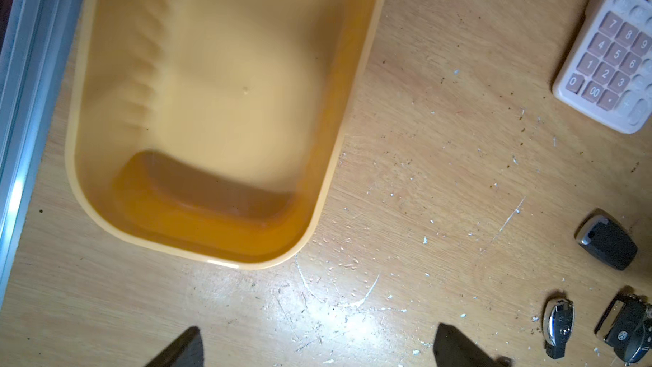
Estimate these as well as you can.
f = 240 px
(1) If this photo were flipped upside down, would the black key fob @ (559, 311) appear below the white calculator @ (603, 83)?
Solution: No
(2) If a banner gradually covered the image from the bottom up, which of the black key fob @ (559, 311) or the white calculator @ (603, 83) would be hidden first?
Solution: The black key fob
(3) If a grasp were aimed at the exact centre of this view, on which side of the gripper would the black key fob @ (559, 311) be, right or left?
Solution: Right
